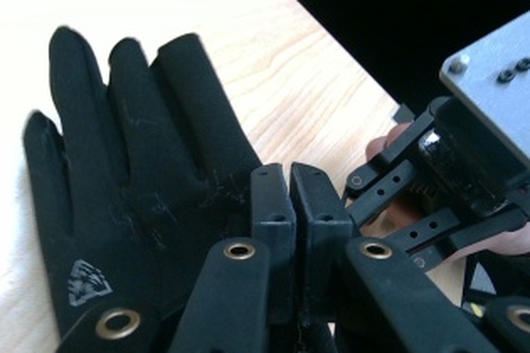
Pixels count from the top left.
Give me the width of the small label, please.

approx. 1.3 centimeters

What's the z-distance of the glove from the camera?

approx. 17.7 centimeters

